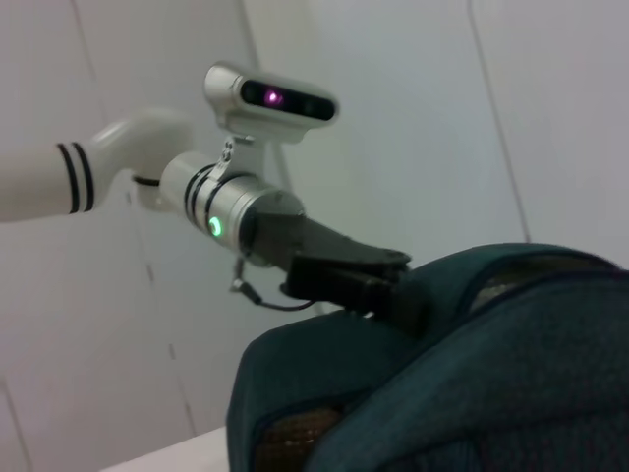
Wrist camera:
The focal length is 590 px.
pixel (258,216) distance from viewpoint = 16.1 in
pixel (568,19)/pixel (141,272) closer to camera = Pixel (568,19)
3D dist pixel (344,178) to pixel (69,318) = 27.0 in
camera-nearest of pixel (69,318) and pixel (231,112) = Pixel (231,112)
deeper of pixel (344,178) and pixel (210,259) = Pixel (210,259)
